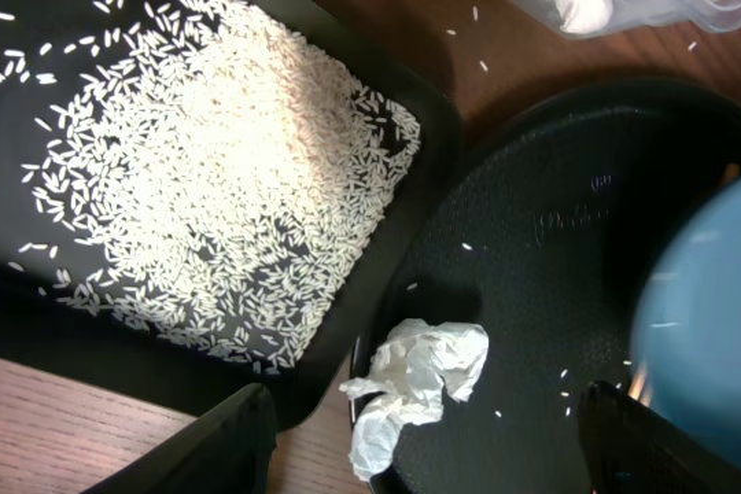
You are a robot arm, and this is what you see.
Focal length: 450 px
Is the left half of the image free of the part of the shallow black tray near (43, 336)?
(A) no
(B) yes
A
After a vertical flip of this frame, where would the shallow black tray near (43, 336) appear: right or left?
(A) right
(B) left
B
